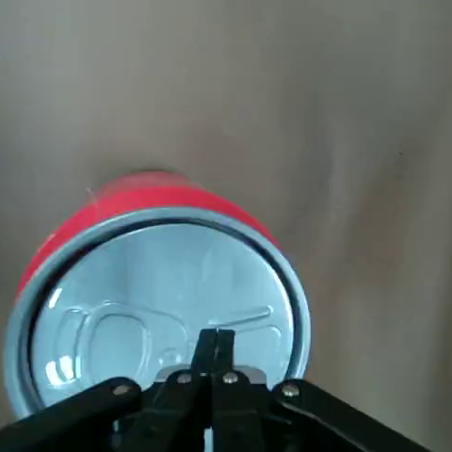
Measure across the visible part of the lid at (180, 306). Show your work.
Actual size ~ 12.1 cm
Edges: (35, 320), (290, 297)
Size in the image = sqrt((290 - 35)**2 + (320 - 297)**2) = 256 px
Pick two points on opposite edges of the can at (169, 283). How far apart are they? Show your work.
Actual size ~ 12.9 cm
Edges: (16, 302), (292, 269)
Size in the image = sqrt((292 - 16)**2 + (302 - 269)**2) = 278 px
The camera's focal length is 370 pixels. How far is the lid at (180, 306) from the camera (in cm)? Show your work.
Depth = focal length * actual size / size in the image = 370 * 12.1 / 256 = 17.5 cm
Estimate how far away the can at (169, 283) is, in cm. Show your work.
Depth = focal length * actual size / size in the image = 370 * 12.9 / 278 = 17.2 cm
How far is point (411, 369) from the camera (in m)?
0.524
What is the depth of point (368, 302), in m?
0.482
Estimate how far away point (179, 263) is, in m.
0.173
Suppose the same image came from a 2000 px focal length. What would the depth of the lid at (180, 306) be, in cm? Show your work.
Depth = focal length * actual size / size in the image = 2000 * 12.1 / 256 = 94.5 cm
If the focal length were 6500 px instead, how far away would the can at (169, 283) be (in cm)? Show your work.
Depth = focal length * actual size / size in the image = 6500 * 12.9 / 278 = 301.6 cm
